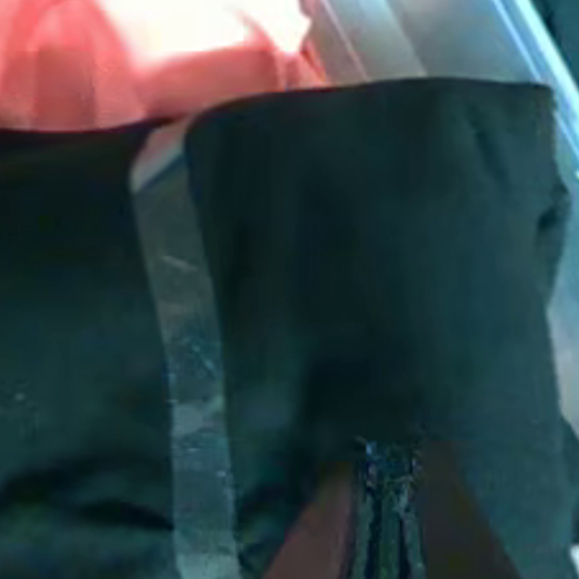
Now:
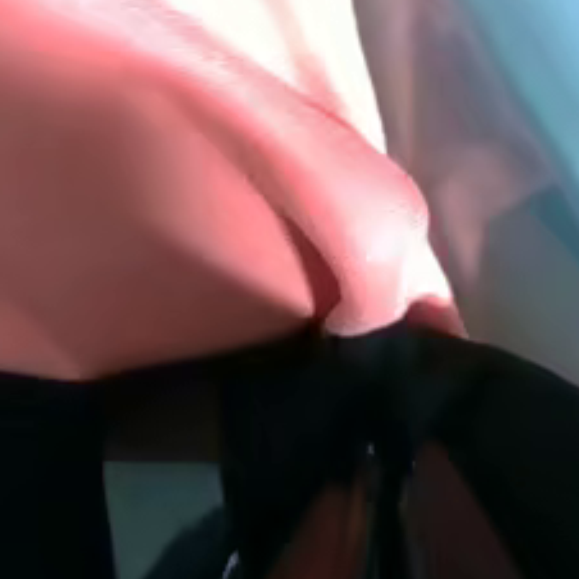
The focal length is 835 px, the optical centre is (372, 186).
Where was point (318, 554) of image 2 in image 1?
on the gripper
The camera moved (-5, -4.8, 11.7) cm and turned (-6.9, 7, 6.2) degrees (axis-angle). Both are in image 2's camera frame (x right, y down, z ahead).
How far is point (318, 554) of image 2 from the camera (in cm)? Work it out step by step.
Match in image 1: it moves with the camera, so can't triangulate
Depth ~ 6.6 cm
